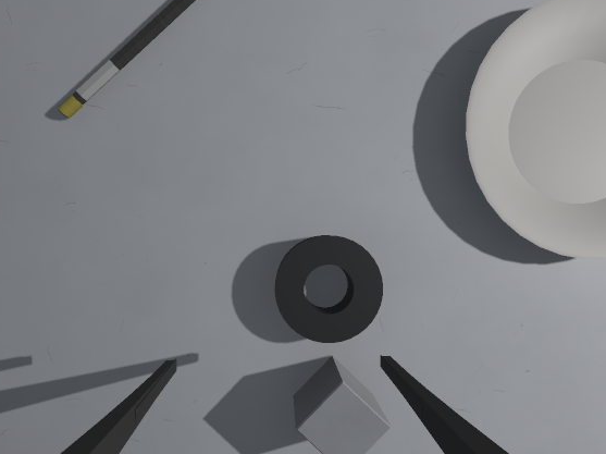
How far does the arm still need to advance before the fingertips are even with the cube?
27mm
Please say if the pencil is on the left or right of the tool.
left
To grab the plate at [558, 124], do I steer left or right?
right
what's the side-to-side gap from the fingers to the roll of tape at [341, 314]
right 40mm
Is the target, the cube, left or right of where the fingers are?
right
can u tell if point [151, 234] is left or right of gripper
left
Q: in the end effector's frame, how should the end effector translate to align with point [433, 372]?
right 110mm, then down 35mm
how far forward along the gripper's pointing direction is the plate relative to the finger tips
61mm
